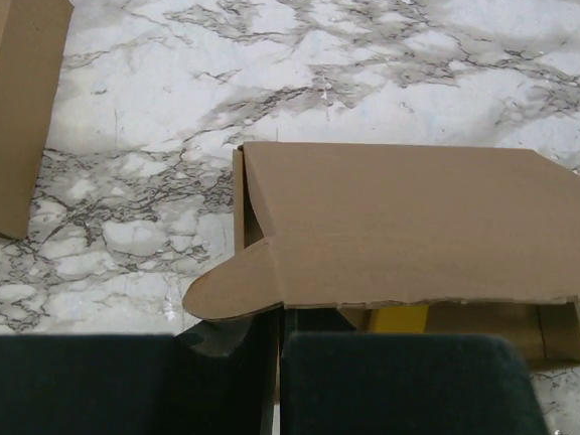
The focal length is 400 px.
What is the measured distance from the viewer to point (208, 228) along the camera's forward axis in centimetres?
25.7

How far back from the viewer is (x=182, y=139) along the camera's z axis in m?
0.273

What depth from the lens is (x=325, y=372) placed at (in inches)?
1.23

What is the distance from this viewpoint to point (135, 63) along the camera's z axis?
0.287m

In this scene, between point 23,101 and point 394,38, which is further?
point 394,38

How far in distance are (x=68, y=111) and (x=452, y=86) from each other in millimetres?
280

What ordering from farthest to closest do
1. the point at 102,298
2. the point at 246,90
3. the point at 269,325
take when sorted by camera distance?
1. the point at 246,90
2. the point at 102,298
3. the point at 269,325

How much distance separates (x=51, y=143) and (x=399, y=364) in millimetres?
295

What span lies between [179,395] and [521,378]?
0.094 ft

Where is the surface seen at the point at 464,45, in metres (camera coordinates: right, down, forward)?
(0.141, -0.138, 0.311)

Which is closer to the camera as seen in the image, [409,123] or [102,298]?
[102,298]

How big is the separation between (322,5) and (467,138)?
155 millimetres

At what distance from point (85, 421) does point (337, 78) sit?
295 mm

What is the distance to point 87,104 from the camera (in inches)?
10.87

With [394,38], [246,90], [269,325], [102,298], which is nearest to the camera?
[269,325]

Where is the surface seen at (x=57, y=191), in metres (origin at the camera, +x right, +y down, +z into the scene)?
(-0.150, -0.017, 0.258)

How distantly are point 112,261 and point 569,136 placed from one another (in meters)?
0.341

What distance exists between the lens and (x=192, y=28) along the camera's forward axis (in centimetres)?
29.9

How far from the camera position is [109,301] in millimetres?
241

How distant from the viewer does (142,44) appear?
0.958 feet

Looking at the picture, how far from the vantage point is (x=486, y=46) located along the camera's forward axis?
312mm

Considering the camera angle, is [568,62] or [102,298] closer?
[102,298]

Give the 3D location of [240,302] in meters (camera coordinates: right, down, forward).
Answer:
(-0.012, 0.021, 0.097)
